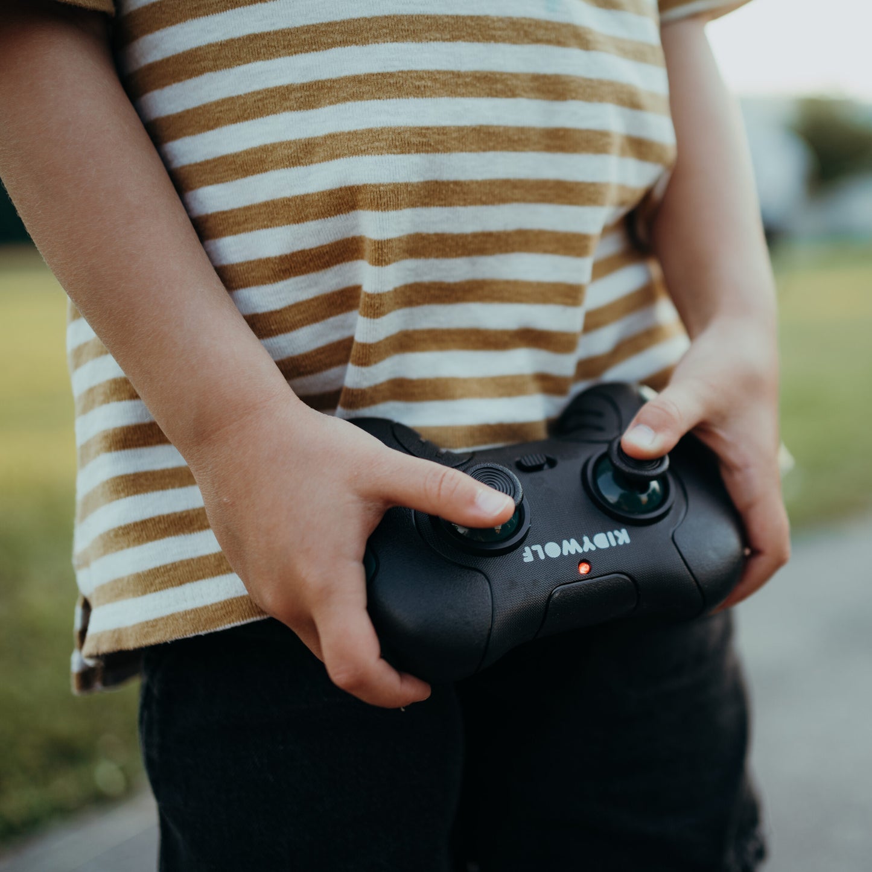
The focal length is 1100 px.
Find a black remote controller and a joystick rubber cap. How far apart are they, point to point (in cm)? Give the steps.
Black remote controller: at (552, 543), depth ≈ 39.0 cm
Joystick rubber cap: at (636, 466), depth ≈ 40.3 cm
Difference across the image ≈ 4.2 cm
Depth difference = 40.3 - 39.0 = 1.3 cm
Straight-line distance = sqrt(difference across the image^2 + depth difference^2) = sqrt(4.2^2 + 1.3^2) = 4.4 cm
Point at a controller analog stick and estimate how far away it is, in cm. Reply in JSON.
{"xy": [503, 487], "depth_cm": 38.0}
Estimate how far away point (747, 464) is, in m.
0.43
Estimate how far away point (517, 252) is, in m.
0.43
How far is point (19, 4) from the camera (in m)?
0.35
